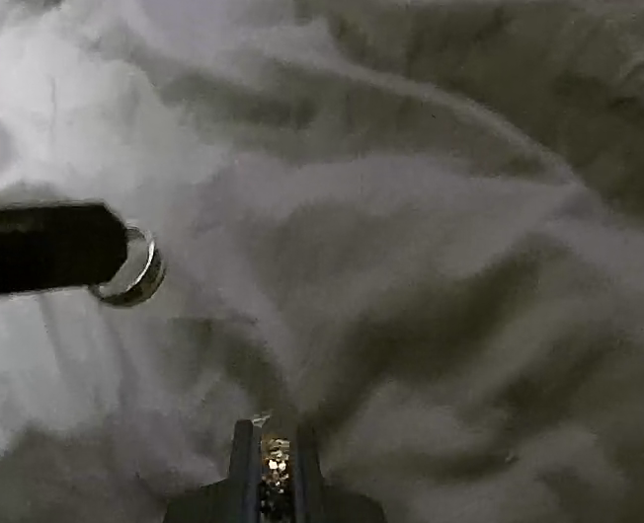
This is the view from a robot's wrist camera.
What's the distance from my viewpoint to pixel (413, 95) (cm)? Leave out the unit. 19.0
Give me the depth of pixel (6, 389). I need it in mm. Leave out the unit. 172
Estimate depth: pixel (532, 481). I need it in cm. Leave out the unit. 11.4
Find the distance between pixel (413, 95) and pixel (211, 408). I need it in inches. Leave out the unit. 4.5
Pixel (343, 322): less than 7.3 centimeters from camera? no
